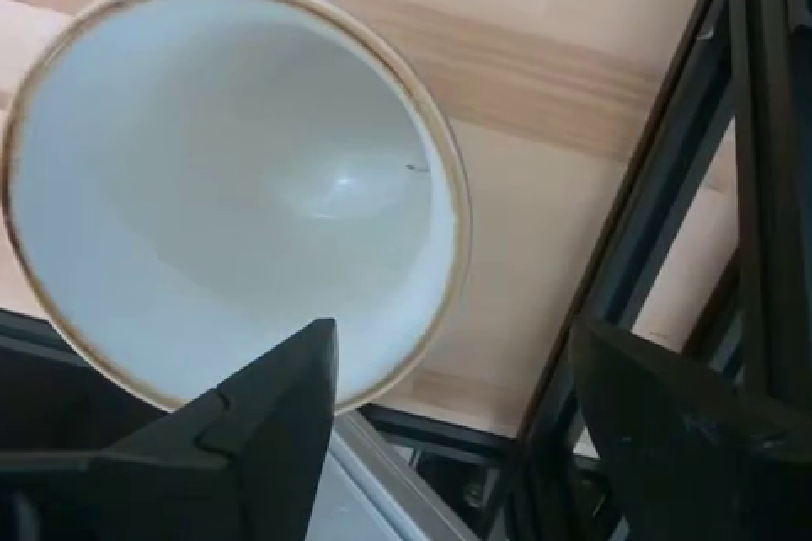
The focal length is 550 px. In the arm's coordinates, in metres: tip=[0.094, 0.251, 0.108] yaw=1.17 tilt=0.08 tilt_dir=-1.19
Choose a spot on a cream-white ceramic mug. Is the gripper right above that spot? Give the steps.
Cream-white ceramic mug: pixel (310, 166)
Spot straight below the gripper: (446, 166)
Offset right in the image ≈ -0.050 m
Offset up in the image ≈ 0.005 m
Image right, in the arm's axes = (cos(yaw), sin(yaw)) = (cos(1.17), sin(1.17)) = (0.390, 0.921)
Image up, in the arm's axes = (-sin(yaw), cos(yaw)) = (-0.921, 0.390)
Move = offset right * image right + offset up * image up = -0.050 * (0.390, 0.921) + 0.005 * (-0.921, 0.390) = (-0.024, -0.044) m
Target = tip + move = (0.094, 0.251) + (-0.024, -0.044) = (0.070, 0.207) m
Distance to move = sqrt((-0.024)^2 + (-0.044)^2) = 0.050 m
Lined up (within 0.02 m)? 0.050 >= 0.02, so no
